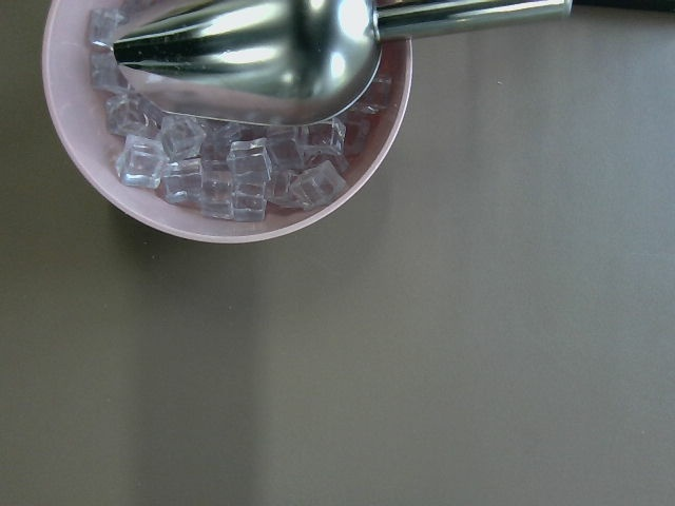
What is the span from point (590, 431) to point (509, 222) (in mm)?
166

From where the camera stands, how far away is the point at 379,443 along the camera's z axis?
357 mm

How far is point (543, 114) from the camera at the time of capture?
1.194 feet

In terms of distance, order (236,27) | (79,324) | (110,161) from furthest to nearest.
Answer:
(79,324) > (110,161) > (236,27)

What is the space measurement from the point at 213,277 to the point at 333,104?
0.161m

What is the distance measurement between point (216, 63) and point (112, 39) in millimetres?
71

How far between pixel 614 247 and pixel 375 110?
211mm

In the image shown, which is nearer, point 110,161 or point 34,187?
point 110,161

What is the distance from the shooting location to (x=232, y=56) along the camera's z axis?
254 mm

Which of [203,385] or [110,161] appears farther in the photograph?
[203,385]

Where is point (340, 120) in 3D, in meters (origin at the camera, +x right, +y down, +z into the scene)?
(0.001, -0.080, 0.298)

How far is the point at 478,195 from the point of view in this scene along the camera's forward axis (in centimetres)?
36.2

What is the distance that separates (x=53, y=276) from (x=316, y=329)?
0.195 m

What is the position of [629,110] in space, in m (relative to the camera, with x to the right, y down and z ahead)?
(0.218, -0.106, 0.365)

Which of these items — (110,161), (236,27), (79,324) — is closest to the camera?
(236,27)

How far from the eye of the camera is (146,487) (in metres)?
0.352

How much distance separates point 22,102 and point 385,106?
0.876ft

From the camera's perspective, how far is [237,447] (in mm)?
355

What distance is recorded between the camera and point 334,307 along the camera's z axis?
358 millimetres

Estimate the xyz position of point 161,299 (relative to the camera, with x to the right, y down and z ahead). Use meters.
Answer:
(-0.129, 0.035, 0.355)

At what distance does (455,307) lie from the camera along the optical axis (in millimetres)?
360

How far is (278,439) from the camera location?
356mm
